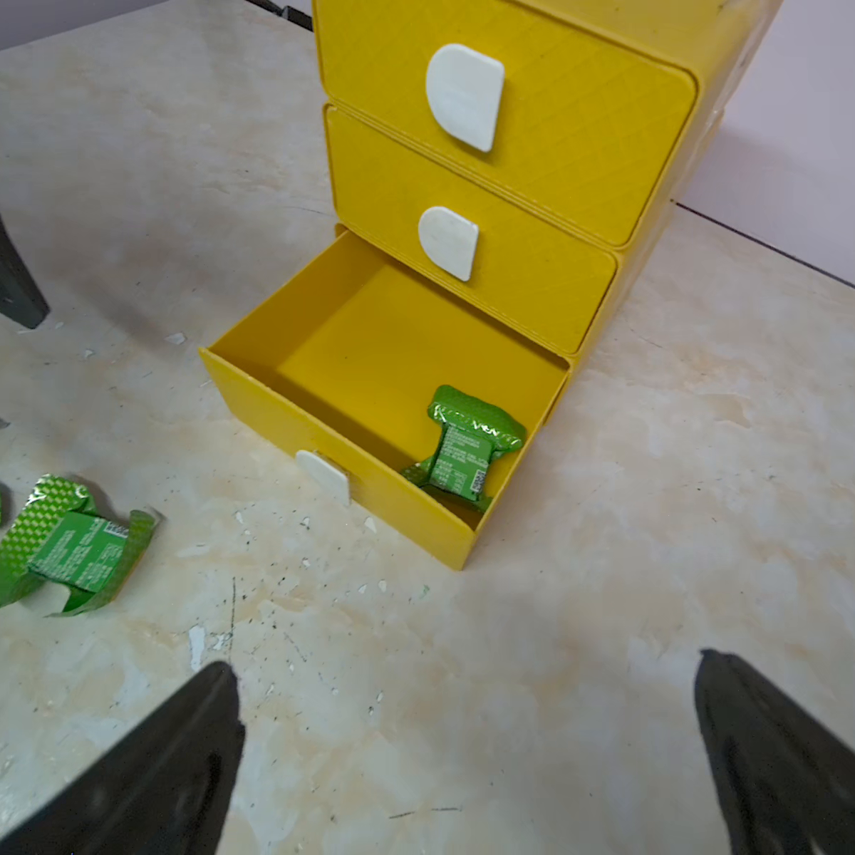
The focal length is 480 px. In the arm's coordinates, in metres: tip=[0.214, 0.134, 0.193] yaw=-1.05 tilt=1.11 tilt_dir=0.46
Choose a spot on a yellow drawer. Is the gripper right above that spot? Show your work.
Yellow drawer: at (595, 105)
Going straight down, the gripper lands at: (425, 750)
Offset right in the image ~ 0.044 m
Offset up in the image ~ 0.191 m
Image right, in the arm's axes = (cos(yaw), sin(yaw)) = (cos(-1.05), sin(-1.05)) = (0.498, -0.867)
Image up, in the arm's axes = (-sin(yaw), cos(yaw)) = (0.867, 0.498)
Move = offset right * image right + offset up * image up = 0.044 * (0.498, -0.867) + 0.191 * (0.867, 0.498) = (0.188, 0.057) m
Goal = tip + move = (0.214, 0.134) + (0.188, 0.057) = (0.402, 0.191) m
Distance to move = sqrt(0.188**2 + 0.057**2) = 0.196 m
Lined up (within 0.02 m)? 0.196 >= 0.02, so no
